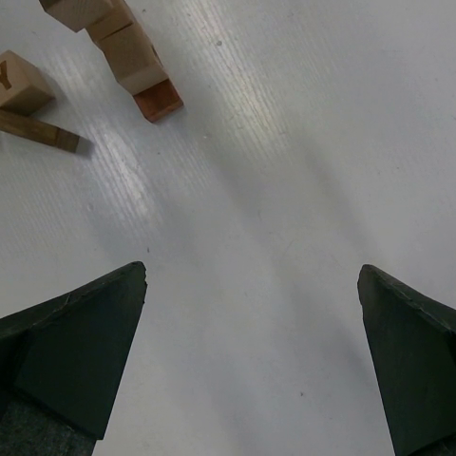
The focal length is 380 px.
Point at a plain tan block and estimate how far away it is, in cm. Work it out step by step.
Location: (128, 49)
Edges: (112, 70), (153, 49)
Span in the image = sqrt((153 - 112)^2 + (70 - 49)^2) = 46 px
True span ≈ 3.0 cm
Distance from the camera = focal length * true span / span in the image = 380 * 3.0 / 46 = 24.8 cm
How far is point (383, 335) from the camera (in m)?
0.117
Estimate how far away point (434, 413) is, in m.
0.081
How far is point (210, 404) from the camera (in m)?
0.291
